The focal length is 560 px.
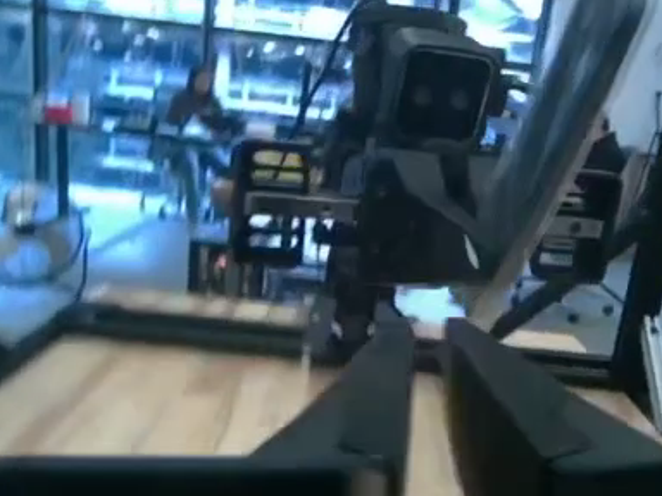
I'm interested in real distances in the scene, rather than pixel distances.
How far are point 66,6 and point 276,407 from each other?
4.670 m

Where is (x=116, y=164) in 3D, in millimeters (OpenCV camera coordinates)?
(-1595, -628, 4343)

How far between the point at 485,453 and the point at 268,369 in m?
0.644

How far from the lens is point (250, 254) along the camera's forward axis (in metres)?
0.260

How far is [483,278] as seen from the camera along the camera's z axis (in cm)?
18.0

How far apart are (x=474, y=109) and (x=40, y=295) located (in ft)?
11.469

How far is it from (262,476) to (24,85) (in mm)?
5206

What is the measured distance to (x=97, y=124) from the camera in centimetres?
432.5

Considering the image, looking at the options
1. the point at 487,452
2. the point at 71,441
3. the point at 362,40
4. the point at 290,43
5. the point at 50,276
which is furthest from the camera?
the point at 290,43

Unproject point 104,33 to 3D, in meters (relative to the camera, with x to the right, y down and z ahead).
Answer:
(-1.697, -1.621, 4.362)

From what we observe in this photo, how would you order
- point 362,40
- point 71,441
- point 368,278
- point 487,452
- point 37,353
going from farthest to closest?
point 37,353 > point 71,441 > point 362,40 > point 368,278 > point 487,452

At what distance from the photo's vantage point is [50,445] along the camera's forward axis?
529mm

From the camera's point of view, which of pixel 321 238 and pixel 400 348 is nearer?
pixel 400 348

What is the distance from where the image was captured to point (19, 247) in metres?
3.386

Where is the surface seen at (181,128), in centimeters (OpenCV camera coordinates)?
(-109.7, -89.3, 427.4)

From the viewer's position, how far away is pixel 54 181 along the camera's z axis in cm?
436.1

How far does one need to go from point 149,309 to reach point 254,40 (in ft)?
12.296

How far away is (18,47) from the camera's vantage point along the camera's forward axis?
14.674 ft

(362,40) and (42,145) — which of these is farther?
(42,145)

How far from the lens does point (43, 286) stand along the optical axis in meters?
3.363

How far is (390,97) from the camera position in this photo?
267 mm

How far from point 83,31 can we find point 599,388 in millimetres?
4650

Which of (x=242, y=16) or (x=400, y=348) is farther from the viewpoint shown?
(x=242, y=16)
